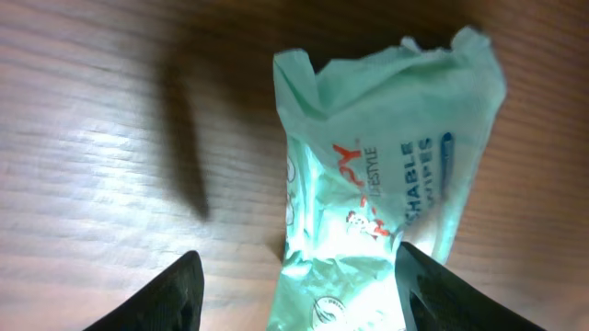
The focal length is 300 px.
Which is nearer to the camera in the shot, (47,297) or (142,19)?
(142,19)

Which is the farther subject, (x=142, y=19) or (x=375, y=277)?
(x=375, y=277)

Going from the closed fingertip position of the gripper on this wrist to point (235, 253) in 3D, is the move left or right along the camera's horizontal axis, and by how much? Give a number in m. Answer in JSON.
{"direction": "left", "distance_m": 0.022}

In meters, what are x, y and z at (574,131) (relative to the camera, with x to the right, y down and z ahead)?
(0.127, -0.015, 0.133)

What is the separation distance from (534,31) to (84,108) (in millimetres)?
151

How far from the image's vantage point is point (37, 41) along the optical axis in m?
0.075

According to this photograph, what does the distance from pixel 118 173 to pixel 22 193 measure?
28 mm

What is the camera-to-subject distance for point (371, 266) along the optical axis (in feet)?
0.360

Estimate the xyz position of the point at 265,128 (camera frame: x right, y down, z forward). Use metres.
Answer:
(-0.009, -0.012, 0.099)

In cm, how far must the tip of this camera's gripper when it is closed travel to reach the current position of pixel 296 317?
3.0

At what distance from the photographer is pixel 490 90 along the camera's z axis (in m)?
0.098

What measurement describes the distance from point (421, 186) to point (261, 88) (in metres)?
0.063

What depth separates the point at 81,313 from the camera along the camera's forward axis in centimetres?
11.4

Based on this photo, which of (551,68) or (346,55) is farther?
(551,68)

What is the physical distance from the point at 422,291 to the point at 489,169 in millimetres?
82

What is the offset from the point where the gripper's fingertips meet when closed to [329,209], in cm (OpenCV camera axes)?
(1.3, -1.9, 0.8)

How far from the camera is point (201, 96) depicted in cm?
9.0

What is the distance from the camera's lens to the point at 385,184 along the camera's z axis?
0.329 feet

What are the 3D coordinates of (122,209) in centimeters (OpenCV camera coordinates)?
(-5.7, 1.5, 10.0)

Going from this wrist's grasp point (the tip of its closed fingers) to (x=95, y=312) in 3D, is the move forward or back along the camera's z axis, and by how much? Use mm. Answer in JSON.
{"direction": "forward", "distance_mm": 21}

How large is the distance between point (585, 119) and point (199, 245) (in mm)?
174

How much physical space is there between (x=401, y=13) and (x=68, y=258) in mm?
138

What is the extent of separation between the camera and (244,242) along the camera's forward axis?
0.117 meters

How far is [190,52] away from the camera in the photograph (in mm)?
84

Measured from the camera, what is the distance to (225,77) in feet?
0.292
